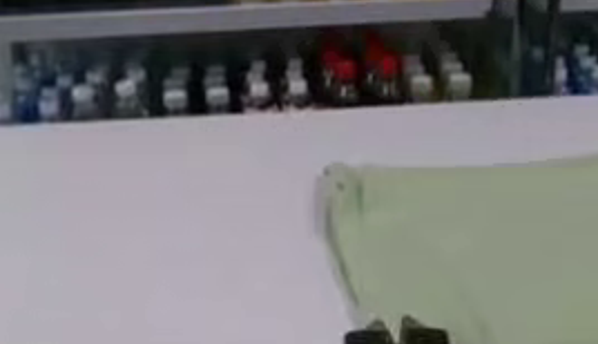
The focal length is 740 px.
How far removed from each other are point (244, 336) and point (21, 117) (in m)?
1.090

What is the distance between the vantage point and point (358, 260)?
1.258 feet

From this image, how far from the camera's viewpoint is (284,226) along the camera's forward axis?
420mm

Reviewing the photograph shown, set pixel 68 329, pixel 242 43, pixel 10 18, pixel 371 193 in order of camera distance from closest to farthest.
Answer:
pixel 68 329 → pixel 371 193 → pixel 10 18 → pixel 242 43

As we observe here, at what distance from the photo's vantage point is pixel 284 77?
1367 mm

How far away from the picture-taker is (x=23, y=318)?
0.358 m

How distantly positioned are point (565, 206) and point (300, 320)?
0.589ft

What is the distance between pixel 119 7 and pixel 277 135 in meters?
0.778

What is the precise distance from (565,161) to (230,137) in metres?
0.229

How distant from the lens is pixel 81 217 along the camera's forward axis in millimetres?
440

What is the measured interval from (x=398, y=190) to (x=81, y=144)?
228mm

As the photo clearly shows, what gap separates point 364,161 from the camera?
1.587 feet

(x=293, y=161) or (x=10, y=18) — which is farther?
(x=10, y=18)

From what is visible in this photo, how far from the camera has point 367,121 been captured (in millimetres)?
540

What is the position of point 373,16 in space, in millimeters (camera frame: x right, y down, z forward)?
(128, -261, 1231)

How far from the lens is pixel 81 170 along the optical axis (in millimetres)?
491

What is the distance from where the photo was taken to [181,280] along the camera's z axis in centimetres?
37.9

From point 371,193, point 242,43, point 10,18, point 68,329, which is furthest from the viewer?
point 242,43

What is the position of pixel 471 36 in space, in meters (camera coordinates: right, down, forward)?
(0.328, -0.254, 1.368)

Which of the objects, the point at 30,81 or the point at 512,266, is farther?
the point at 30,81

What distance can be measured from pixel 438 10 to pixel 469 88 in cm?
19.9

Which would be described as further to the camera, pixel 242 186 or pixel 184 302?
pixel 242 186

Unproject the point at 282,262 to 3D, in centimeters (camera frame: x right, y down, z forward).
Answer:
(-0.8, 4.7, 38.9)
